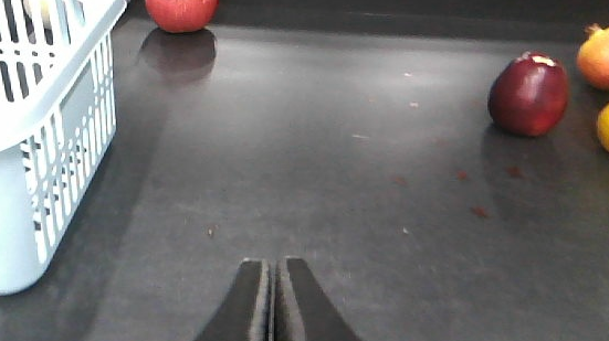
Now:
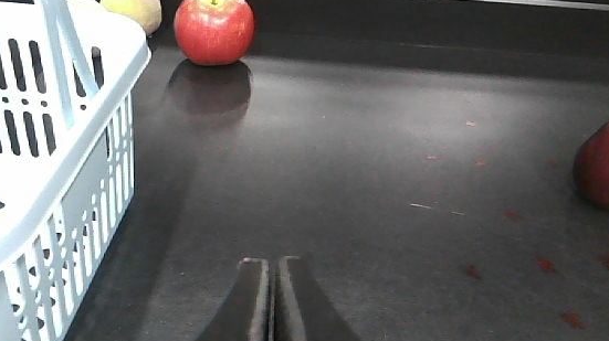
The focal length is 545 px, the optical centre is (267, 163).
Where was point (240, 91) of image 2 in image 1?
[206, 53]
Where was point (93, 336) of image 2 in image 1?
[88, 234]
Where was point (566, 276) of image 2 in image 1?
[477, 182]
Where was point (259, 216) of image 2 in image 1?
[224, 148]
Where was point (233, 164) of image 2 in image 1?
[201, 110]
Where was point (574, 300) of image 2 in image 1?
[482, 199]
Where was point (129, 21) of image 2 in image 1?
out of view
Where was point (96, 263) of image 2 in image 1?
[87, 180]
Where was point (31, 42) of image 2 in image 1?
out of view
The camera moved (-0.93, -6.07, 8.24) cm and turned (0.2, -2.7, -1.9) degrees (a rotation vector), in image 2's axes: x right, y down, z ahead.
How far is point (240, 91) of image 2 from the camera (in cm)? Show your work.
Match in image 1: (206, 53)
Lens distortion: small
Without the rotation = (206, 53) rotated by (-0.2, 2.7, 1.9) degrees = (236, 54)
Disparity in y = 54 - 91 = -37 px
Pixels from centre = 54 - 163 = -109 px
Depth = (focal length * move down - pixels from centre * move ahead) / disparity = (545 * (-6.07) - (-109) * 8.24) / (-37) = (-3308.15 - (-898.16)) / (-37) = -2409.99 / (-37) = 65.1 cm
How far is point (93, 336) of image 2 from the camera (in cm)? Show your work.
Match in image 1: (88, 234)
Lens distortion: small
Without the rotation = (88, 234) rotated by (-0.2, 2.7, 1.9) degrees = (114, 229)
Disparity in y = 229 - 336 = -107 px
Pixels from centre = 229 - 163 = 66 px
Depth = (focal length * move down - pixels from centre * move ahead) / disparity = (545 * (-6.07) - 66 * 8.24) / (-107) = (-3308.15 - 543.84) / (-107) = -3851.99 / (-107) = 36.0 cm
